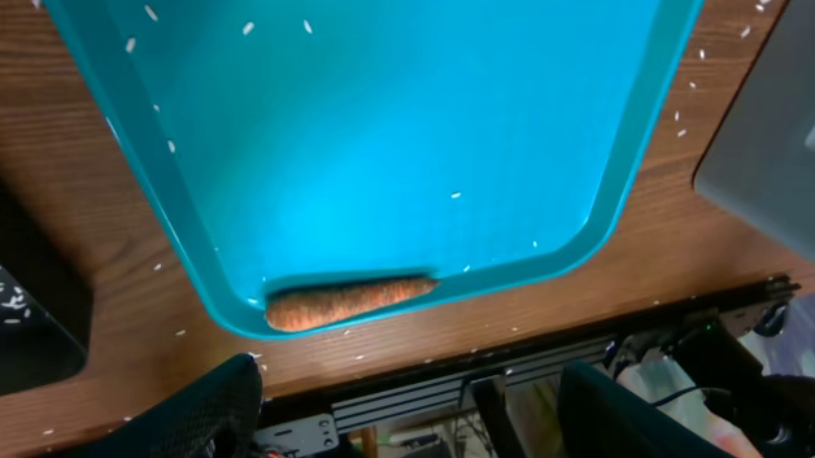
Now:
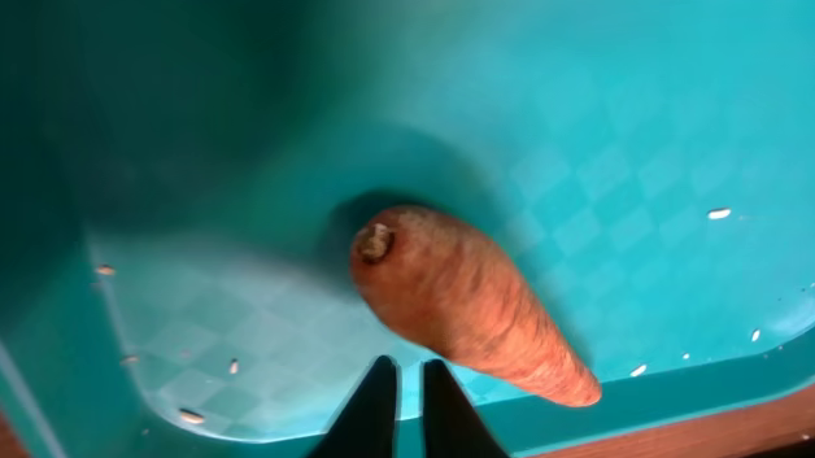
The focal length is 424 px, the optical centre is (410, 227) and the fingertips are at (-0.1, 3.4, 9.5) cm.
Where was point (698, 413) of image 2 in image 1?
[509, 285]
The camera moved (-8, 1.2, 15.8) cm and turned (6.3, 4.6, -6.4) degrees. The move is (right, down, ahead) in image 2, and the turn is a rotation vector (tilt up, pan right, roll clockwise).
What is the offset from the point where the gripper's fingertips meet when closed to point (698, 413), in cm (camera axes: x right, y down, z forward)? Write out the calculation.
Same point in image 1: (509, 285)
Lens distortion: small
Corrected for the turn = (509, 285) rotated by (-6.3, -4.6, 6.4) degrees = (466, 341)
Disparity in x = 466 - 698 = -232 px
Pixels from centre = 466 - 410 = 56 px
Depth = (focal length * move right - pixels from centre * move ahead) / disparity = (424 * (-8) - 56 * 15.8) / (-232) = (-3392 - 884.8) / (-232) = -4276.8 / (-232) = 18.4 cm
Right of the camera ~ 12.7 cm
Down from the camera ~ 8.2 cm
From the fingertips = (right, down, depth) - fingertips = (12.7, 8.2, 18.4) - (-0.1, 3.4, 9.5) = (12.8, 4.8, 8.9) cm
Between the fingers? no
